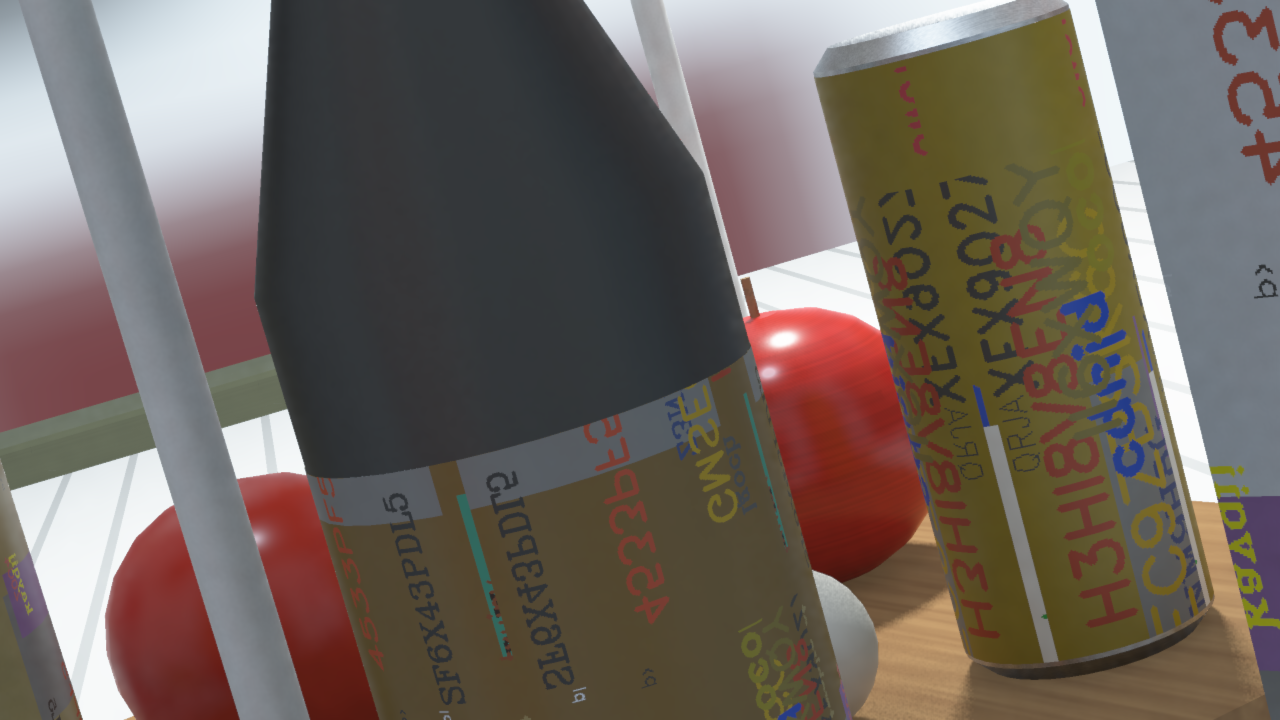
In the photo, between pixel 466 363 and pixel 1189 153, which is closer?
pixel 466 363

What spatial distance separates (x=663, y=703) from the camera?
0.300 metres

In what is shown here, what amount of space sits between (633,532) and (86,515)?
0.881 m

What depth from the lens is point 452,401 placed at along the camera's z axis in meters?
0.294

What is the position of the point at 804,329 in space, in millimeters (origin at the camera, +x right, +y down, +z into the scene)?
(40, -7, 605)

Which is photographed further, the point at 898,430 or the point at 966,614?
the point at 898,430

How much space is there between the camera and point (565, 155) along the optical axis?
0.296 m

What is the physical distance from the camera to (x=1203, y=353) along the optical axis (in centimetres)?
40.4

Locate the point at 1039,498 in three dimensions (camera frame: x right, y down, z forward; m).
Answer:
(0.079, 0.027, 0.491)

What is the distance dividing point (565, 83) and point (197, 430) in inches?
3.66

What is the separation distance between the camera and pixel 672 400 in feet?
0.984

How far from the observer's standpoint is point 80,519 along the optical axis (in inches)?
44.57

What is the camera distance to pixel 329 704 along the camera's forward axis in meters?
0.562

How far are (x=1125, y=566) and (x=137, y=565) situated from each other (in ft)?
0.740

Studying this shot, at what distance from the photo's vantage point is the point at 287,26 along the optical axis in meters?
0.305

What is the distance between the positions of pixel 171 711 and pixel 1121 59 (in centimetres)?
27.7

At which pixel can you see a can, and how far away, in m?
(1017,337), 0.486 m
